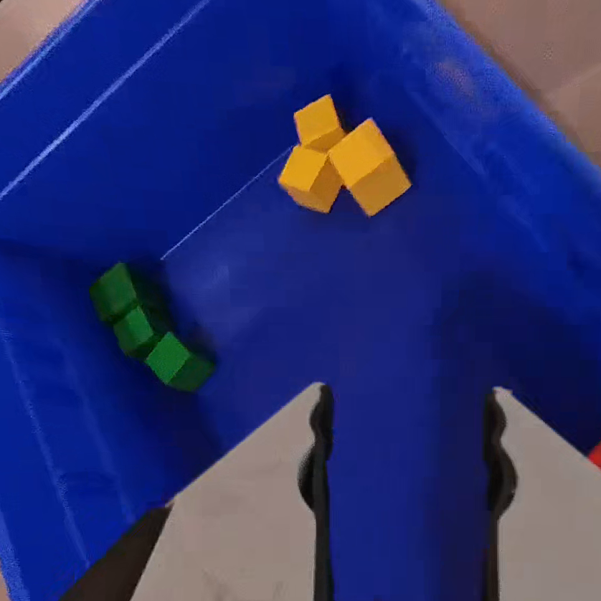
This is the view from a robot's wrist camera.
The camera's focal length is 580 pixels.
Of the two, pixel (237, 105) and pixel (564, 543), the one nearest the camera is pixel (564, 543).
From where the picture was taken, pixel (499, 90) is about 16.4 centimetres away.
From where the picture was taken, pixel (593, 79) is about 26.9 centimetres away.
